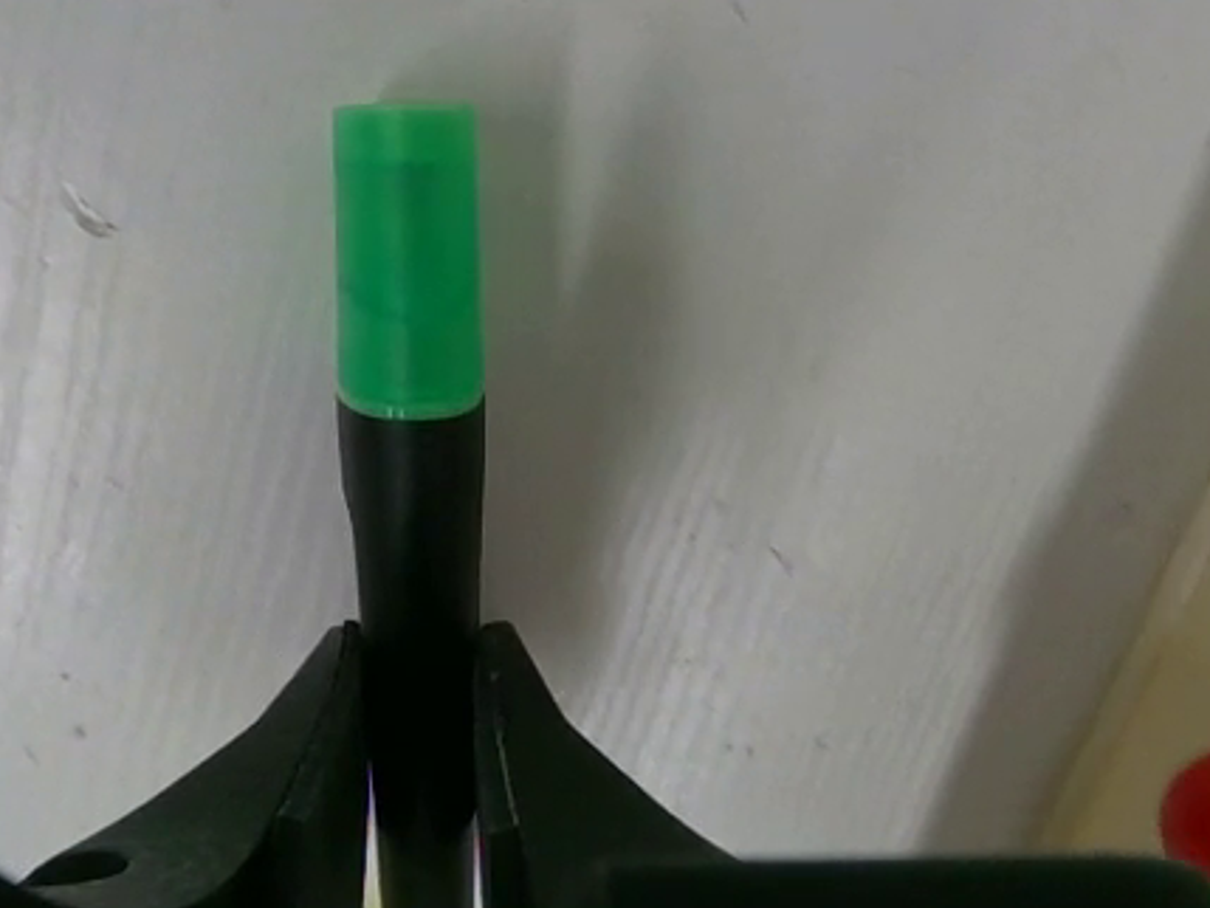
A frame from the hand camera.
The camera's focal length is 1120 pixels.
Input: Depth estimate for the green-capped marker at pixel (x=410, y=246), please.
Output: 11 centimeters.
Input: From the image, estimate how long the green-capped marker at pixel (x=410, y=246) really is.
Output: 3 centimeters.
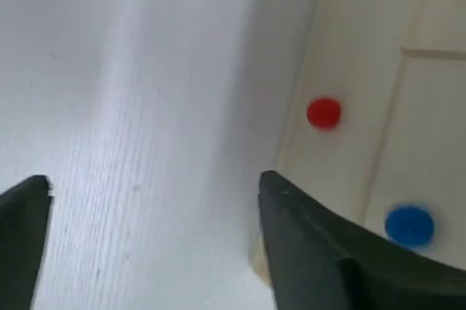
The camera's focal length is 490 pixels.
Input: Depth estimate for the red knob at pixel (x=324, y=110), please.
Output: 27 centimeters.
